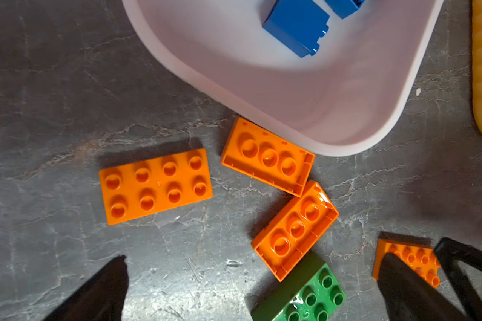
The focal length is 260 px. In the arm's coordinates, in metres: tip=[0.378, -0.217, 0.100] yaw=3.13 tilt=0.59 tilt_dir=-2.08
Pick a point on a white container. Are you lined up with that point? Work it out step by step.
White container: pixel (330, 100)
Where the gripper would land: (212, 207)
Error right in the picture ≈ 0.088 m
Error up in the picture ≈ 0.072 m
Picture right, in the arm's axes = (cos(yaw), sin(yaw)) = (cos(3.13), sin(3.13)) = (-1.000, 0.012)
Picture up, in the arm's axes = (-sin(yaw), cos(yaw)) = (-0.012, -1.000)
Move = error right · picture right + error up · picture up = 0.088 · (-1.000, 0.012) + 0.072 · (-0.012, -1.000) = (-0.089, -0.071) m
Target = tip + move = (0.378, -0.217) + (-0.089, -0.071) = (0.289, -0.288) m
Length of the move = √((-0.089)² + (-0.071)²) = 0.114 m
Lined up (within 0.02 m)? 0.114 ≥ 0.02, so no
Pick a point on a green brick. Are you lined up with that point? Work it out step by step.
Green brick: pixel (300, 307)
Where the gripper would land: (212, 207)
Error right in the picture ≈ 0.058 m
Error up in the picture ≈ -0.065 m
Picture right, in the arm's axes = (cos(yaw), sin(yaw)) = (cos(3.13), sin(3.13)) = (-1.000, 0.012)
Picture up, in the arm's axes = (-sin(yaw), cos(yaw)) = (-0.012, -1.000)
Move = error right · picture right + error up · picture up = 0.058 · (-1.000, 0.012) + (-0.065) · (-0.012, -1.000) = (-0.057, 0.066) m
Target = tip + move = (0.378, -0.217) + (-0.057, 0.066) = (0.321, -0.151) m
Length of the move = √((-0.057)² + 0.066²) = 0.087 m
Lined up (within 0.02 m)? 0.087 ≥ 0.02, so no
